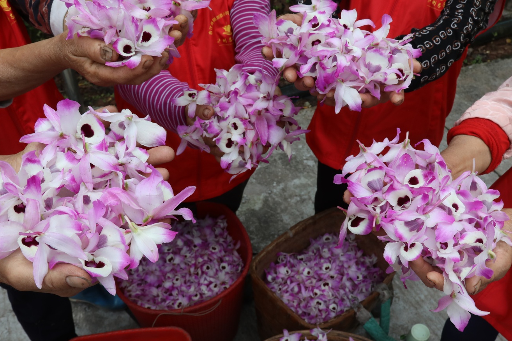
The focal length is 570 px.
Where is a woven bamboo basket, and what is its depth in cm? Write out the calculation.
Location: (298, 243)
Edge pixels: (257, 319), (374, 234)
Apparent span = sqrt((374 - 257)^2 + (319 - 234)^2) = 145 px
True span ≈ 33.0 cm
Distance = focal length * true span / apparent span = 570 * 33.0 / 145 = 129.7 cm
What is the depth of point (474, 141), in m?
0.902
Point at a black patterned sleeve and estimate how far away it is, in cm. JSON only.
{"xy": [462, 18], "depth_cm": 98.8}
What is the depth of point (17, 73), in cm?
84.2
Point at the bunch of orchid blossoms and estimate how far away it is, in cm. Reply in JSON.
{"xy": [82, 195], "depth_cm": 72.7}
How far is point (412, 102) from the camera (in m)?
1.146
